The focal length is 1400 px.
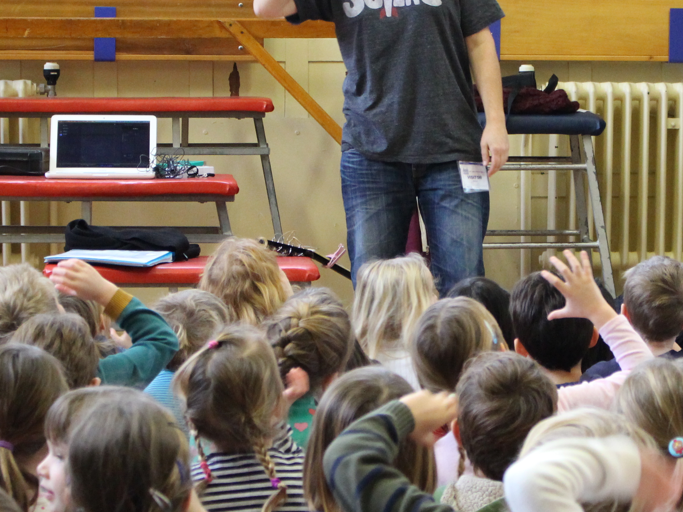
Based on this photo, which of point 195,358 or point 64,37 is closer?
point 195,358

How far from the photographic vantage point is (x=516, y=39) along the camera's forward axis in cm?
528

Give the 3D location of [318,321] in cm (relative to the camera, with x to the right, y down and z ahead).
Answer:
(-4, 11, 234)

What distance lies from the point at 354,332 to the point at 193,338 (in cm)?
31

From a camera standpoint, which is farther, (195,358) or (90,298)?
(90,298)

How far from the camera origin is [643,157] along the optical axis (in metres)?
5.28

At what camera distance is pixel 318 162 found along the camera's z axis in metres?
5.41

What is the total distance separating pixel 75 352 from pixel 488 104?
1.68 meters

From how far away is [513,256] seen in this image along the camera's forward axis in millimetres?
5482

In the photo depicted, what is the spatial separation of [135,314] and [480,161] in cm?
160

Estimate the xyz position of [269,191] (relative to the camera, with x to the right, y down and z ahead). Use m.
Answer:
(-0.25, -0.23, 5.02)

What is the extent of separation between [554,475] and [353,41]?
8.67ft

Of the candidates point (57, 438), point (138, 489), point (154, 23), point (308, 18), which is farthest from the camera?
point (154, 23)

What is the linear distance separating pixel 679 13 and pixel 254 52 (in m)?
1.66

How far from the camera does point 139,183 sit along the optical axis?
4356mm

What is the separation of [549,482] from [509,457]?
0.49 metres

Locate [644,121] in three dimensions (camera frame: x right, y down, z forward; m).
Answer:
(1.15, -0.51, 5.26)

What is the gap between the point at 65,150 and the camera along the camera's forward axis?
466 cm

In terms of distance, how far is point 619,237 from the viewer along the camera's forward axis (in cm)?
547

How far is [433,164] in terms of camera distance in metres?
3.75

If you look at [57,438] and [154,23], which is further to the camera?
[154,23]

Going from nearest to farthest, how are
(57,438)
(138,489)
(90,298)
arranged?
(138,489)
(57,438)
(90,298)

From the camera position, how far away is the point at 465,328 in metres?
2.18
